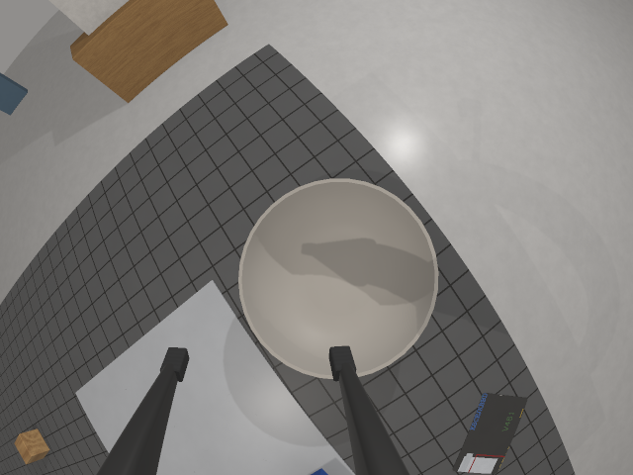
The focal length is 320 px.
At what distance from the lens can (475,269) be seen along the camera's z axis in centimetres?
110.7

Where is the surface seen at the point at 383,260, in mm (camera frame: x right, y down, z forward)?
(59, 20, 273)

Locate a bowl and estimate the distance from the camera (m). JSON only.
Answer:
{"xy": [338, 276], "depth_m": 0.278}

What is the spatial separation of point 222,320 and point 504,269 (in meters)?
1.156

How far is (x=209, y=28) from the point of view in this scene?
1.444 m

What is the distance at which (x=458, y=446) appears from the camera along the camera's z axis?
0.236 meters

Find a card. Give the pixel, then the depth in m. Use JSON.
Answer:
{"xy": [491, 433], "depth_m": 0.232}

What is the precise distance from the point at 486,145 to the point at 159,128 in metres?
1.269

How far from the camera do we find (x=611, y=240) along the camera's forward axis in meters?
1.013

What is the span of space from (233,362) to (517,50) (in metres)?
1.850

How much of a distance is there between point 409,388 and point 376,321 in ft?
0.238

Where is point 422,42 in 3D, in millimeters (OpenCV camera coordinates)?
(554, -960, 1303)

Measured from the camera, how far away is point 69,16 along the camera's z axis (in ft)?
2.902

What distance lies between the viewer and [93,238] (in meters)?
0.332

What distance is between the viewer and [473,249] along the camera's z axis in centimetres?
112.0

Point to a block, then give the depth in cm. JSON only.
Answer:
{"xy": [32, 446], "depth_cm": 26.4}

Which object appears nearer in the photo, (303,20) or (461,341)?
(461,341)

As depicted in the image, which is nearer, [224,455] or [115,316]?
[224,455]

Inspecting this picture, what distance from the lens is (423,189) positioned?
3.897 feet

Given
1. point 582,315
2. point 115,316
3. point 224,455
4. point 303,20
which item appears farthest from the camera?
point 303,20
